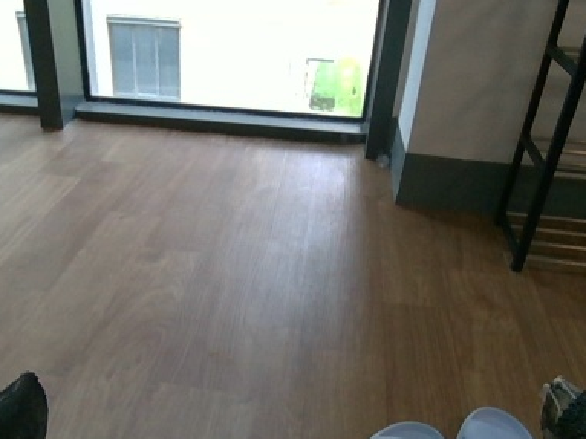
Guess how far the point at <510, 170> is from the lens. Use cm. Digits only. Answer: 122.9
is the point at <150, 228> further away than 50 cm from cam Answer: yep
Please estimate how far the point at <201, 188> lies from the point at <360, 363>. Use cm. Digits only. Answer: 59.6
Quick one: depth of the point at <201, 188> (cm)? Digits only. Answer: 129.8
